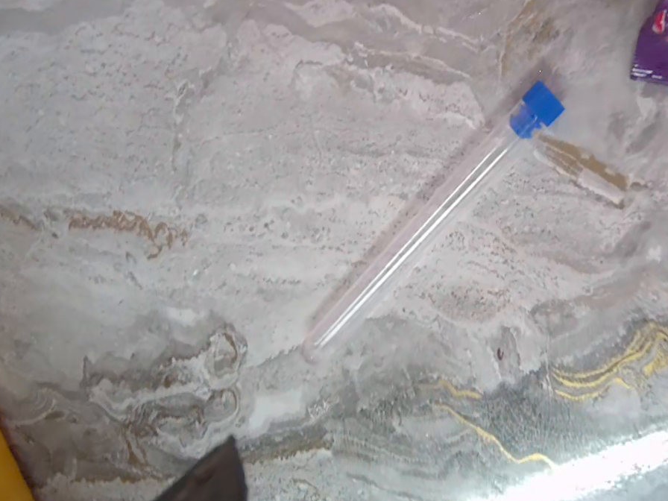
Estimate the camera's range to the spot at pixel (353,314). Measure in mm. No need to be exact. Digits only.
239
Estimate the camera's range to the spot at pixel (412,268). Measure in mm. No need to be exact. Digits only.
230
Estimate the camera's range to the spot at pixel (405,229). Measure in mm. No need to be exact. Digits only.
223
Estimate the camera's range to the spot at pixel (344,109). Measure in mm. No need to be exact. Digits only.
230
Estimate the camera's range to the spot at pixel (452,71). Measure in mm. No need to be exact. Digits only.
203
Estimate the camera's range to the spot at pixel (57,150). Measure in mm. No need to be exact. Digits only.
308
